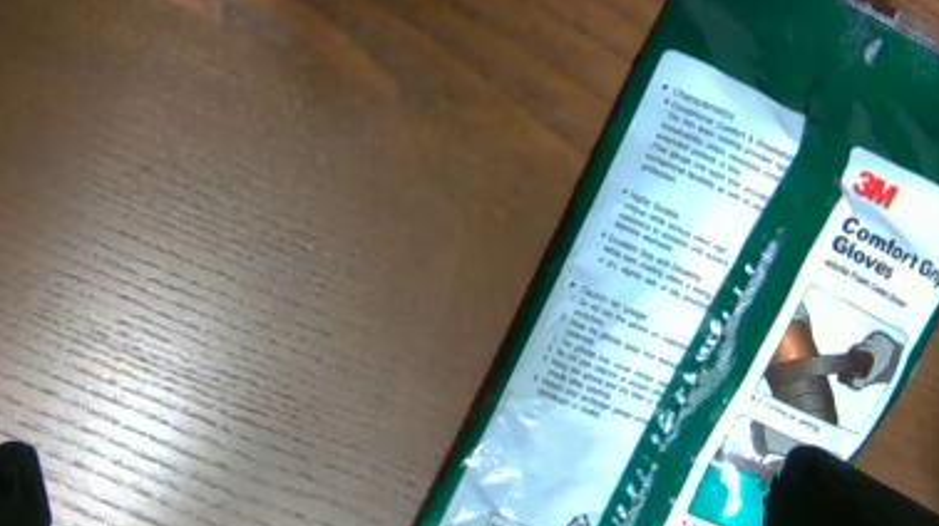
I need the approach-axis distance from the fingertips to the packet at (x=811, y=157). In mm, please. Digits only.
=> 165
For the next grasp on the packet at (x=811, y=157), shift left or shift right?
=> right
